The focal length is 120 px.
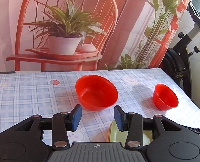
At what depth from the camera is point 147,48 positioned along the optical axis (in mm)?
691

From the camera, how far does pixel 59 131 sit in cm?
7.0

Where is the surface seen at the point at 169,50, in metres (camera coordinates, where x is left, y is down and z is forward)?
(-0.536, -0.232, 0.843)

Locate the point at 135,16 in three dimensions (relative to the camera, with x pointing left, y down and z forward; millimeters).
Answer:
(-161, -292, 498)

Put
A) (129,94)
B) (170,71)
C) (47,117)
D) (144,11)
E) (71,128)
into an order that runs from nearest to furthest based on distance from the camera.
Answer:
(71,128) < (47,117) < (129,94) < (144,11) < (170,71)

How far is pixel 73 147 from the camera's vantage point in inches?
2.24

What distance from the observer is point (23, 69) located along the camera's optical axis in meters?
0.474

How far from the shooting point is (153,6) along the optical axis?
0.485m

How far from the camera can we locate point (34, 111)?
0.826ft

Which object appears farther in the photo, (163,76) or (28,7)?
(163,76)

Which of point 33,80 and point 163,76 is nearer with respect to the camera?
point 33,80

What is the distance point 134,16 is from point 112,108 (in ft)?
1.372

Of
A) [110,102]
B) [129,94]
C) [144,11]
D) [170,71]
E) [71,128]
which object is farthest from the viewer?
[170,71]

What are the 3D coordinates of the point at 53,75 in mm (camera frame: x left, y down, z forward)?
(142, -17, 365)

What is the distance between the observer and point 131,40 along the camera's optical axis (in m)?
0.606

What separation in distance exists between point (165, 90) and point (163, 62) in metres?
0.570

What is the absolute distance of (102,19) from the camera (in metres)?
0.455

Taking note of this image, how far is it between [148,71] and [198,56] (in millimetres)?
715

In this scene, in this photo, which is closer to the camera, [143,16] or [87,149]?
[87,149]

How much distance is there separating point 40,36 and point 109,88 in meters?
0.313

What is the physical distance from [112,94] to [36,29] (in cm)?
33.9

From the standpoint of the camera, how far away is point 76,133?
0.812ft

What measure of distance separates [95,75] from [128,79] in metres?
0.178
